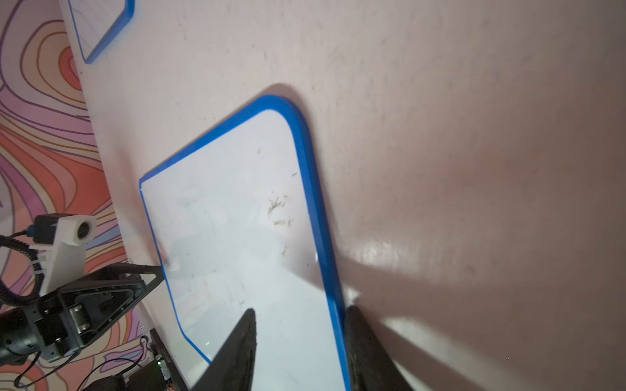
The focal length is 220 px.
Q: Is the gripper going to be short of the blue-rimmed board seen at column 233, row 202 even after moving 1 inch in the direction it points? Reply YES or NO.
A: YES
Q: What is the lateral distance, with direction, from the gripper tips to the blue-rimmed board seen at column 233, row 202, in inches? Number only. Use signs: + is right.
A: -1.8
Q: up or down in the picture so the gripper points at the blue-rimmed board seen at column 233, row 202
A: up
